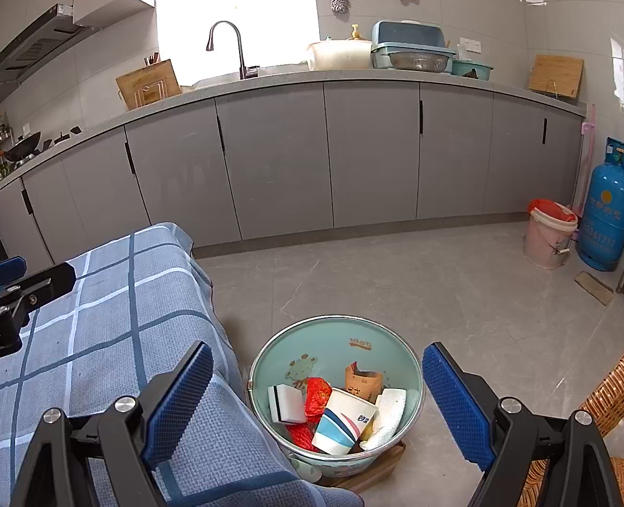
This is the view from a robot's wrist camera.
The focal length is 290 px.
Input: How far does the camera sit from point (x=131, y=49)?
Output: 118.0 centimeters.
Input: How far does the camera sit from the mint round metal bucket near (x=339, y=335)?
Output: 43.4 centimeters.
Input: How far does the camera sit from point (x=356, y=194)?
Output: 125.9 centimeters.
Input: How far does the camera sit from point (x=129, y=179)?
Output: 109.9 centimeters.
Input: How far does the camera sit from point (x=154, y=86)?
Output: 123.0 centimeters.
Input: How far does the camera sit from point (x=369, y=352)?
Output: 42.7 centimeters.
